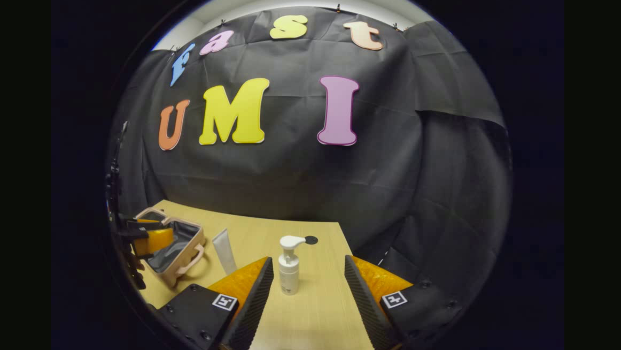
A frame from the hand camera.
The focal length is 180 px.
Based on this photo, what's the distance between the white pump bottle near (289, 266) and the tube near (224, 252)? Answer in centimeters. Reply in plain English.
roughly 15.2 centimeters

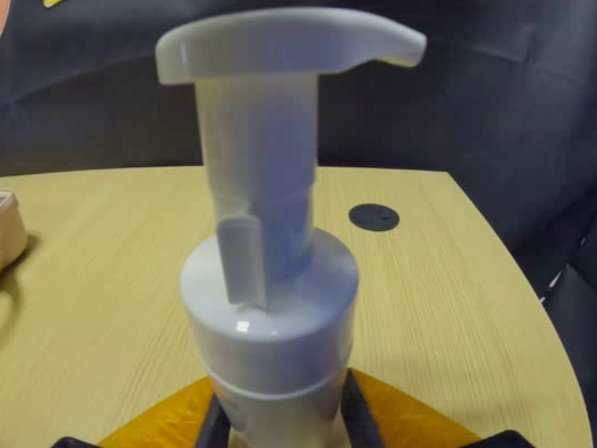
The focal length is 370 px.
Based on this photo, what's the distance between the table near (465, 313) and the white pump bottle near (267, 300)? Answer in centimeters. Reply in plain English.
roughly 25.3 centimeters

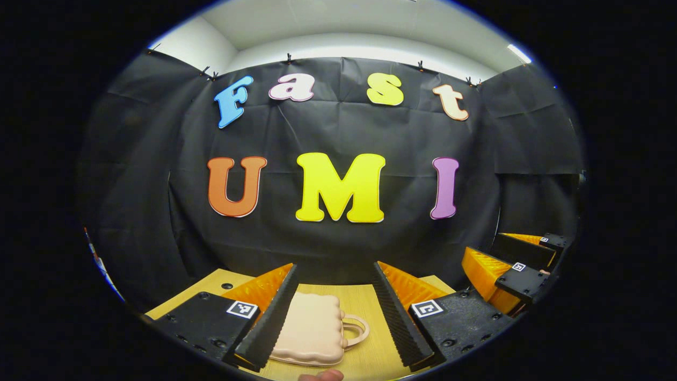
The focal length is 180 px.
Based on this photo, what's the distance between the point at (328, 98) and the point at (206, 246)? Answer in centimeters. Reply in plain English.
roughly 96.5 centimeters

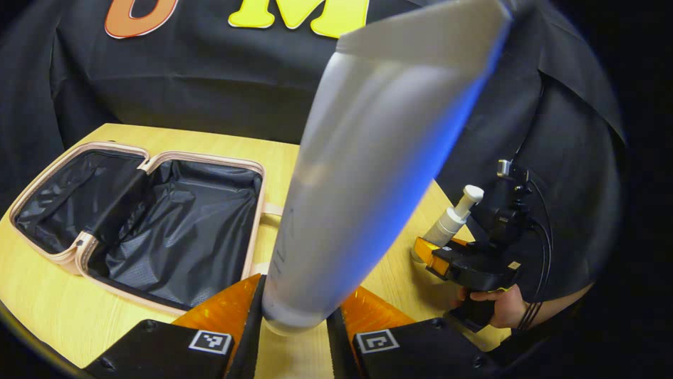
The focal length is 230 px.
Based on this photo, what's the distance between the white tube near (372, 156) and the point at (181, 168)? Answer in centimeters. Reply in plain English.
roughly 41.8 centimeters

